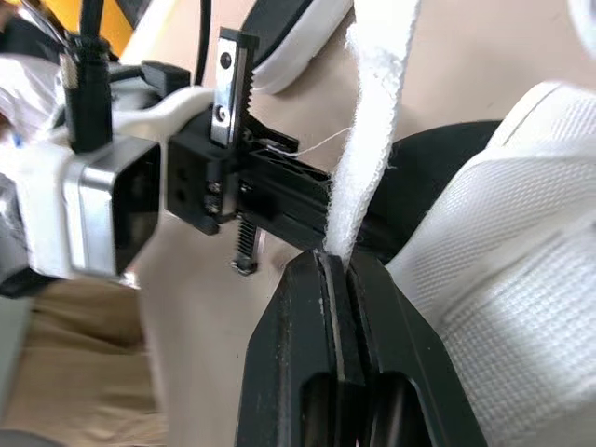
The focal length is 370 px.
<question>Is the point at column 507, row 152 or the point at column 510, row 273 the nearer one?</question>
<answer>The point at column 510, row 273.</answer>
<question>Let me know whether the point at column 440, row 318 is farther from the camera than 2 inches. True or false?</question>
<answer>True.</answer>
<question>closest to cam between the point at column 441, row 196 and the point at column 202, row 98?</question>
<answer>The point at column 441, row 196.</answer>
